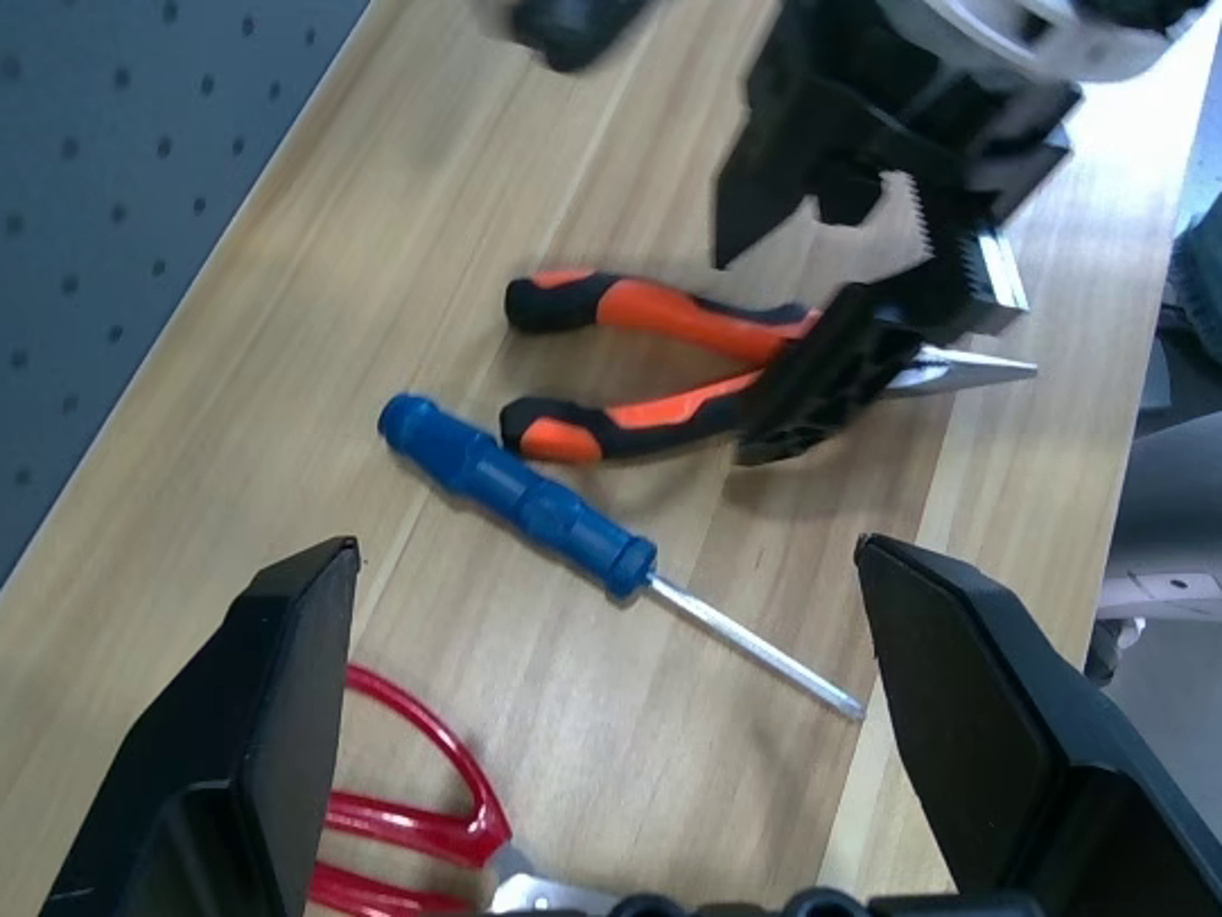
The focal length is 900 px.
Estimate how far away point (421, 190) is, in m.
0.302
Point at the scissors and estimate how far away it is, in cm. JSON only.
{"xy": [473, 841], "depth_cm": 23.1}
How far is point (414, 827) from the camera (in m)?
0.232
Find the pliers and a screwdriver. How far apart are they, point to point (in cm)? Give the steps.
Pliers: pixel (556, 430), depth ≈ 26.2 cm
Screwdriver: pixel (457, 452), depth ≈ 25.7 cm
Offset across the image ≈ 2.9 cm
Depth offset = 26.2 - 25.7 = 0.5 cm
Total distance = sqrt(offset across the image^2 + depth offset^2) = sqrt(2.9^2 + 0.5^2) = 2.9 cm
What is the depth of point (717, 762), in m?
0.241
